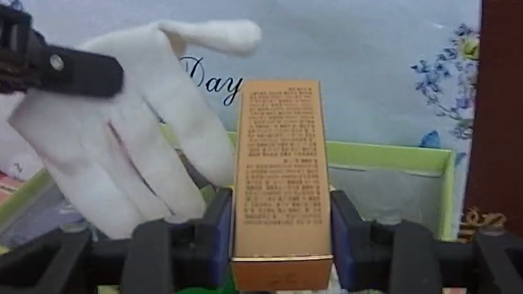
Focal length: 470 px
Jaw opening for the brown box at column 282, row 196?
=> Best guess: 2.7 cm.
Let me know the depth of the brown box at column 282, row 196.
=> Looks like 13.3 cm.
